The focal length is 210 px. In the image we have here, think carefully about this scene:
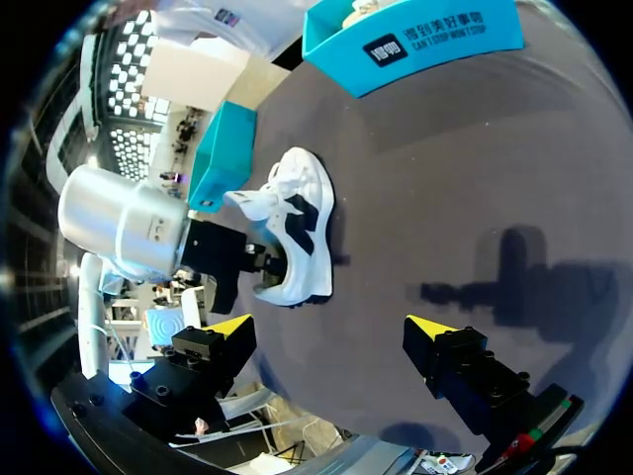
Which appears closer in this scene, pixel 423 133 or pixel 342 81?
pixel 423 133

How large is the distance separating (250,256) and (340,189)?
188 millimetres

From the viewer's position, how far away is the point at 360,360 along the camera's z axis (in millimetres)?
300

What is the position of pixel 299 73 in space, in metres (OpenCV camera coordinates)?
(-0.095, -0.520, 0.477)

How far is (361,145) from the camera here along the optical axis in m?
0.322

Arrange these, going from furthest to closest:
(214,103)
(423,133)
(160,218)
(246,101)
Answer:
1. (214,103)
2. (246,101)
3. (423,133)
4. (160,218)

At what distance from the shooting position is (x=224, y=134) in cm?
52.7

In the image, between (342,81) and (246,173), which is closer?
(342,81)

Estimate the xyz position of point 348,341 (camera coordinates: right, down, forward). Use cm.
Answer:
(3.1, 16.5, 31.9)

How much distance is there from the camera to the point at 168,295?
3577mm

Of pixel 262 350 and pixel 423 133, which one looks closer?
pixel 423 133

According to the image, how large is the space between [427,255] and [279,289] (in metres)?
0.215

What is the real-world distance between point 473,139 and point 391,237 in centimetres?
18.4

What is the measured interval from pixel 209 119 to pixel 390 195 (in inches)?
285.19

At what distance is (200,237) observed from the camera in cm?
21.1

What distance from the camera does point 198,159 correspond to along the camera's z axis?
77.1cm

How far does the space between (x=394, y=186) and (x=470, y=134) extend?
0.455 ft

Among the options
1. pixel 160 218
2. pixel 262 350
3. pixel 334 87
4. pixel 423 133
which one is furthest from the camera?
pixel 262 350

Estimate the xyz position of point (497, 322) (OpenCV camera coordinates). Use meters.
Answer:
(0.198, 0.094, 0.175)

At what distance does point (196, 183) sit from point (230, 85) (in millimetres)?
5639

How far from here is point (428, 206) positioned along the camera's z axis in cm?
24.7

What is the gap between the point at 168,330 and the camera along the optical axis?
2287mm

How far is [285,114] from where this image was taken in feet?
1.620
